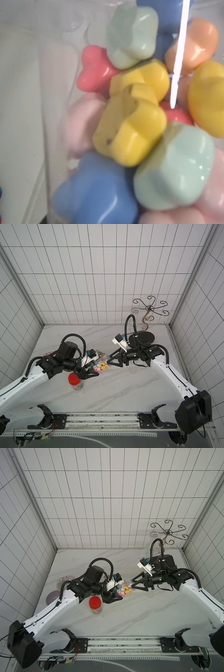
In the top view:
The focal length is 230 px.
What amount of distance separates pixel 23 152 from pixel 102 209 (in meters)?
0.27

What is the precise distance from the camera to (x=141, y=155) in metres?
0.07

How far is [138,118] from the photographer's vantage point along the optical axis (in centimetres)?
6.4

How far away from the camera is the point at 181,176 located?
0.06 metres

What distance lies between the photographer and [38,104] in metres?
0.33

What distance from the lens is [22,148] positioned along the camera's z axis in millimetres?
310

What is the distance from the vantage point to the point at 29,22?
37.2 cm

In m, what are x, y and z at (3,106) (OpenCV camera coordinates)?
(-0.139, -0.009, 0.325)

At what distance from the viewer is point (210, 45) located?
0.08 metres

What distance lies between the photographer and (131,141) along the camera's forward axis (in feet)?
0.21

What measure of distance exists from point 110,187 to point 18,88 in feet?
0.98

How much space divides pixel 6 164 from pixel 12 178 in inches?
0.68

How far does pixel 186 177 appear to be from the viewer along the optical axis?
61 mm

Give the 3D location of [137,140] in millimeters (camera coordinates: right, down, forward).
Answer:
(8, 7, 65)

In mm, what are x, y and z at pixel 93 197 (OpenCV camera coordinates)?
(-4, 21, 67)
